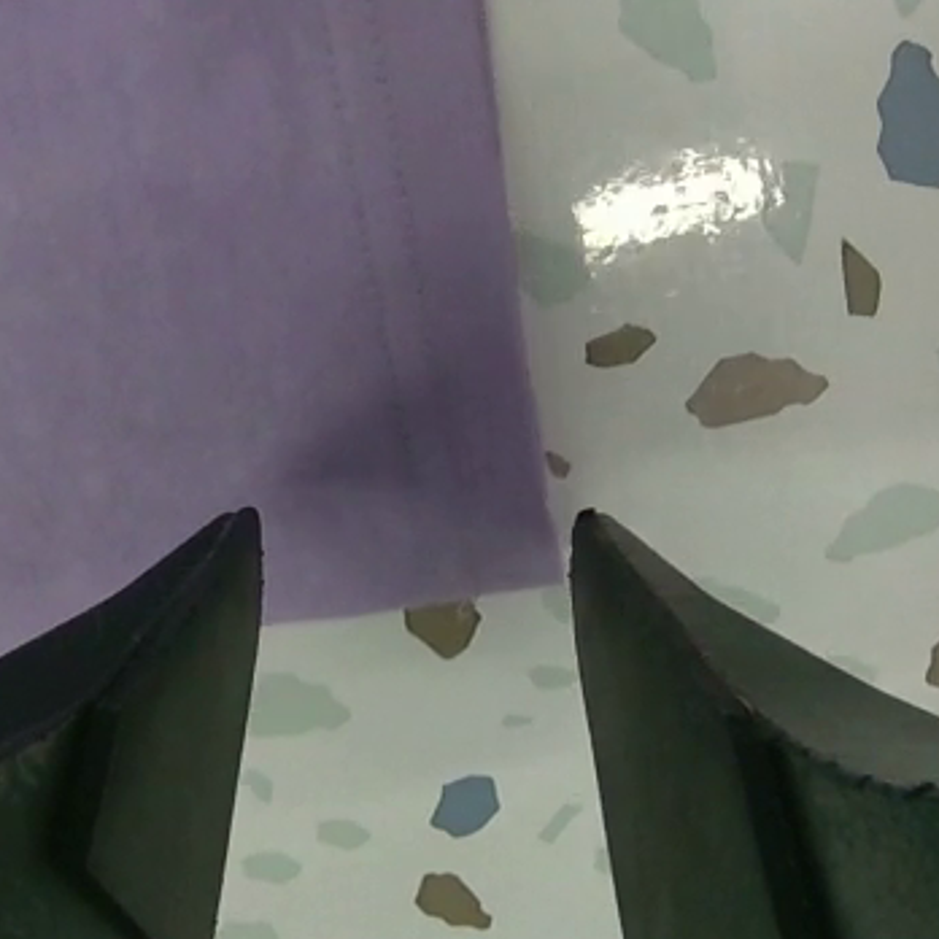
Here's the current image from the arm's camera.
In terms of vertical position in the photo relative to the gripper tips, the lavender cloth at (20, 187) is further up.
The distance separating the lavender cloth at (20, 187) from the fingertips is 73mm.
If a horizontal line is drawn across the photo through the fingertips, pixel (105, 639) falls below it.
